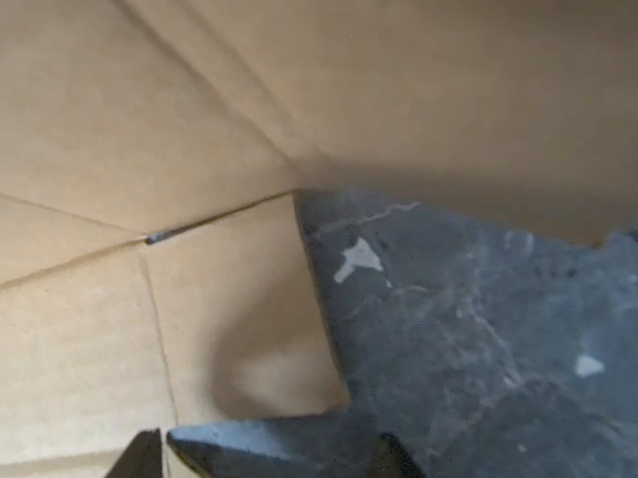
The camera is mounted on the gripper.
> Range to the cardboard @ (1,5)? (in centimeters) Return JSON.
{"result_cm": 4}
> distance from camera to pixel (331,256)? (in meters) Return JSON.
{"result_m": 0.11}
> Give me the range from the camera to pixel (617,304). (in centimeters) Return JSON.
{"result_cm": 9}
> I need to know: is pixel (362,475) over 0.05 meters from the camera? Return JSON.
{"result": true}
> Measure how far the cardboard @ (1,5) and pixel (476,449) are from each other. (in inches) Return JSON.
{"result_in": 4}
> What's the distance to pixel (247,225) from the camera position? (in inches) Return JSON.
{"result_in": 4}
